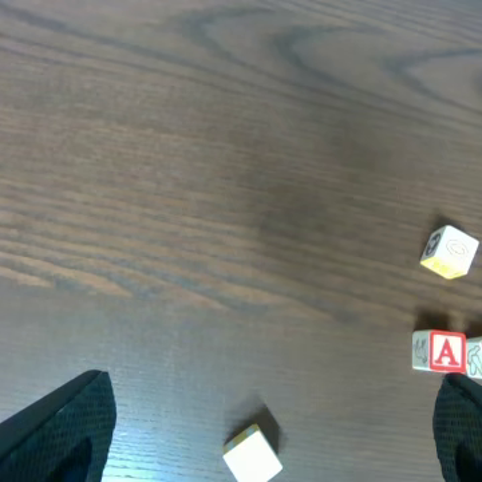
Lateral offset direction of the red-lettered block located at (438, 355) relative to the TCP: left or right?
right
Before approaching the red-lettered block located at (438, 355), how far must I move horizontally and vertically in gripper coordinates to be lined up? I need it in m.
0.126 right, 0.148 down
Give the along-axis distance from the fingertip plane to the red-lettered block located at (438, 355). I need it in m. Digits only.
0.184
